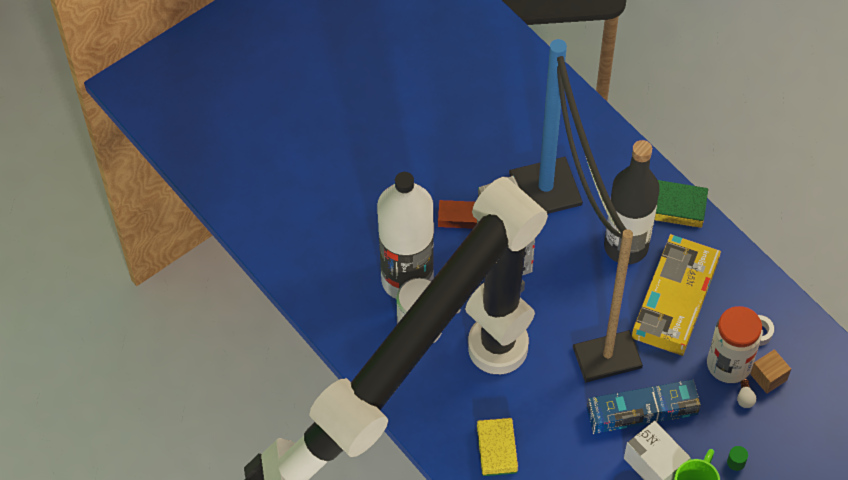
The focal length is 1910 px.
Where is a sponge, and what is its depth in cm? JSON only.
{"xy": [497, 447], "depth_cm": 301.8}
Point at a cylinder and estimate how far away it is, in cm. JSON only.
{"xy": [737, 458], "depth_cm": 299.9}
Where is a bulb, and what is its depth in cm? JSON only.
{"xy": [746, 395], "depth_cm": 305.7}
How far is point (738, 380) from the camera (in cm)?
308.9
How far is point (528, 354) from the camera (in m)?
3.130
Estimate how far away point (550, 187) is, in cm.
326.3
